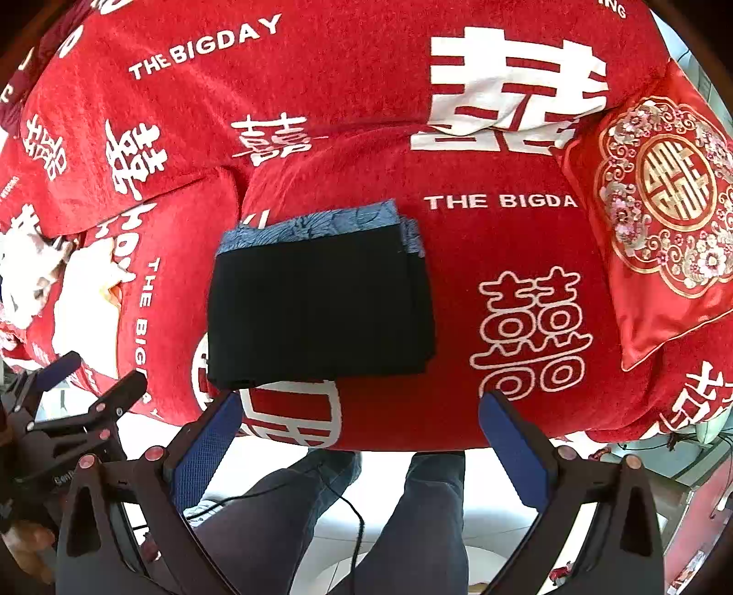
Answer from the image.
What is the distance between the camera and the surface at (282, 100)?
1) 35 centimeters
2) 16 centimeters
1
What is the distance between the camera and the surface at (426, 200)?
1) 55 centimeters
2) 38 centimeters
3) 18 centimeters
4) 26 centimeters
2
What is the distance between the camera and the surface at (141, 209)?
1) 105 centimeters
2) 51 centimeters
2
